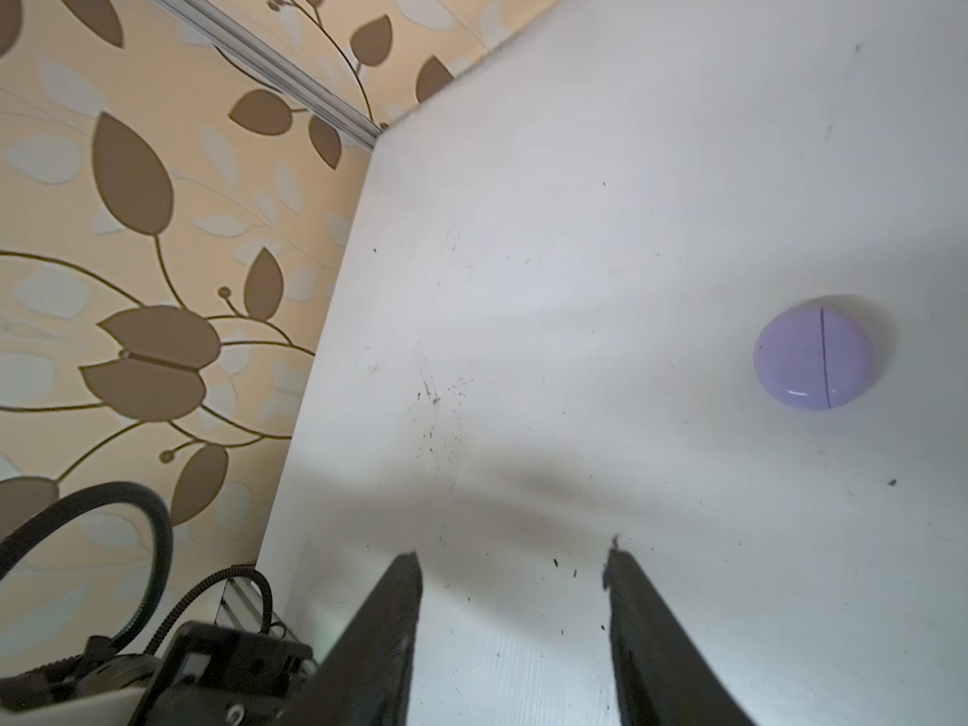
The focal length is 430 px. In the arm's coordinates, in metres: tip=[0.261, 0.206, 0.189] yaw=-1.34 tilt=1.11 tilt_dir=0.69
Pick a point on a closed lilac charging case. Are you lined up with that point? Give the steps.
Closed lilac charging case: at (815, 359)
Going straight down, the gripper lands at: (747, 567)
Offset right in the image ≈ 0.056 m
Offset up in the image ≈ 0.082 m
Image right, in the arm's axes = (cos(yaw), sin(yaw)) = (cos(-1.34), sin(-1.34)) = (0.229, -0.973)
Image up, in the arm's axes = (-sin(yaw), cos(yaw)) = (0.973, 0.229)
Move = offset right × image right + offset up × image up = 0.056 × (0.229, -0.973) + 0.082 × (0.973, 0.229) = (0.093, -0.036) m
Target = tip + move = (0.261, 0.206) + (0.093, -0.036) = (0.354, 0.170) m
Distance to move = √(0.093² + (-0.036)²) = 0.100 m
Lined up (within 0.02 m)? 0.100 ≥ 0.02, so no
